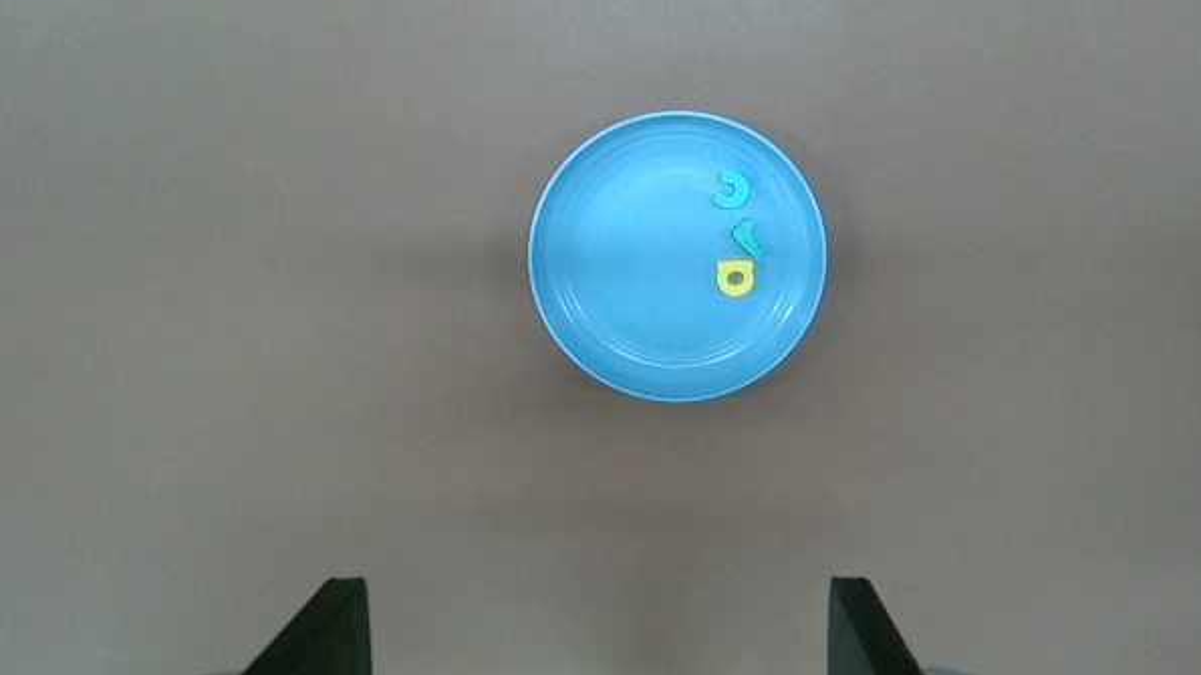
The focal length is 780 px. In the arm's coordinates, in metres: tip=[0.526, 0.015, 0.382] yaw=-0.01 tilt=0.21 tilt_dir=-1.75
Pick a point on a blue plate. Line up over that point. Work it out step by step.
Blue plate: pixel (678, 250)
Spot straight below the gripper: (655, 223)
Gap right in the picture ~ 0.015 m
Gap up in the picture ~ -0.020 m
Picture right, in the arm's axes = (cos(yaw), sin(yaw)) = (cos(-0.01), sin(-0.01)) = (1.000, -0.010)
Picture up, in the arm's axes = (-sin(yaw), cos(yaw)) = (0.010, 1.000)
Move = gap right * picture right + gap up * picture up = 0.015 * (1.000, -0.010) + (-0.020) * (0.010, 1.000) = (0.015, -0.020) m
New position = tip + move = (0.526, 0.015) + (0.015, -0.020) = (0.541, -0.005) m
Distance to move = sqrt(0.015**2 + (-0.020)**2) = 0.025 m
Lined up before the move (within 0.02 m)? 0.025 >= 0.02, so no
